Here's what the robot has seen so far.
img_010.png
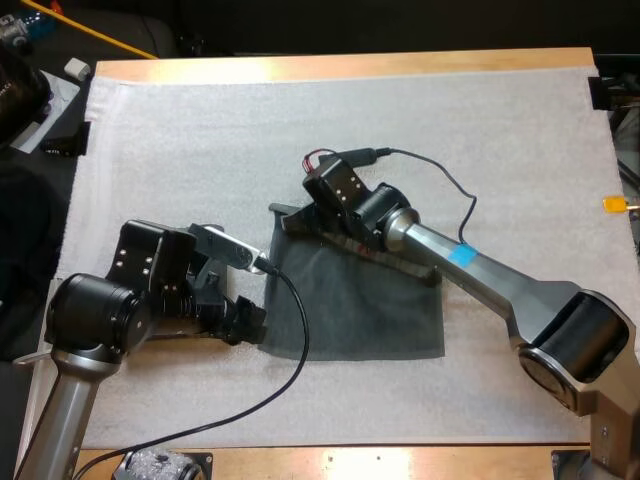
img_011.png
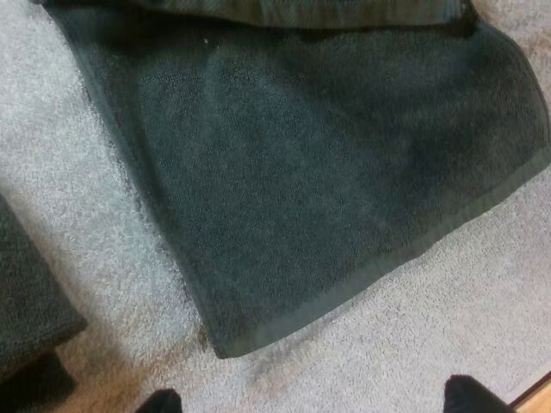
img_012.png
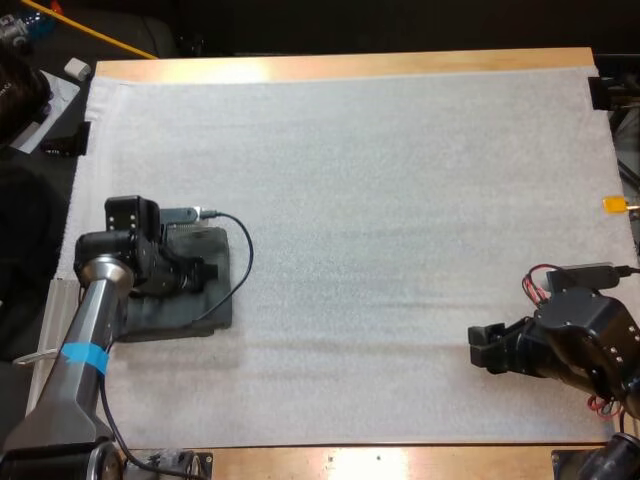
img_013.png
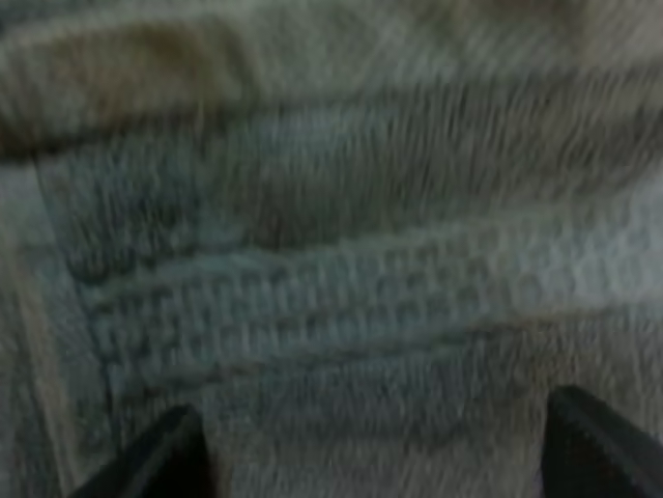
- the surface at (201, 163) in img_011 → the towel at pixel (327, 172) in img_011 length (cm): 8.0
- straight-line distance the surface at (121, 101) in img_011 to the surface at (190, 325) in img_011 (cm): 13.7
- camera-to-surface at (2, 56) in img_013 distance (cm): 13.6
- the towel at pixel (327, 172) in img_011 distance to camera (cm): 33.3
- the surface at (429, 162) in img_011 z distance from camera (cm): 34.5
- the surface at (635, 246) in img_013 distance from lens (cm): 15.0
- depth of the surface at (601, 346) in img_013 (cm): 15.2
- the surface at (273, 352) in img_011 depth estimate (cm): 31.1
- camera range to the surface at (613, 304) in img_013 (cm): 15.1
